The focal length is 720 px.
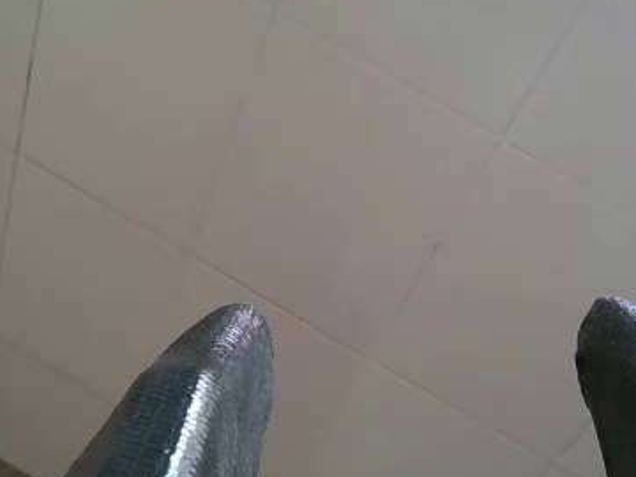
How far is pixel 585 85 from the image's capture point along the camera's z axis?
501 mm

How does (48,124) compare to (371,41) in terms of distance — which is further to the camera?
(48,124)

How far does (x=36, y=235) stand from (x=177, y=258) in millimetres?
178

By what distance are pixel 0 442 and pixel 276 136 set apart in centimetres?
63.8

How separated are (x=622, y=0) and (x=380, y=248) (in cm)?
26.8

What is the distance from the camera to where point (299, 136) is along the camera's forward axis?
606 mm

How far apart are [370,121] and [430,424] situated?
12.07 inches

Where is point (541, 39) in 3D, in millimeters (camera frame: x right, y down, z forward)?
(155, -138, 499)

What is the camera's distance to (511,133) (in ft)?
1.76

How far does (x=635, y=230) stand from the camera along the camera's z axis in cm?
53.1

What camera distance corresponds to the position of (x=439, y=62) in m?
0.53

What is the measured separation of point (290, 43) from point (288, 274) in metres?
0.21

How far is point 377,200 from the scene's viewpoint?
0.60 metres

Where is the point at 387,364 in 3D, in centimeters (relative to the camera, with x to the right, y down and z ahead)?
(6.6, 12.0, 67.8)

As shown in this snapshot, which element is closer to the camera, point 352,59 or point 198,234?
point 352,59

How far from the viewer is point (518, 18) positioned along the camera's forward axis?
49.9cm

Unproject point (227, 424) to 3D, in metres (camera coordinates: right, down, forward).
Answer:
(-0.009, 0.019, 0.073)

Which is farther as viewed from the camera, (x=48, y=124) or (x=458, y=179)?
(x=48, y=124)

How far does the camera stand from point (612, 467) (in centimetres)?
8.6

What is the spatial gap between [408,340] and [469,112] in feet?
0.73

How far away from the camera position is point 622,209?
1.731 feet
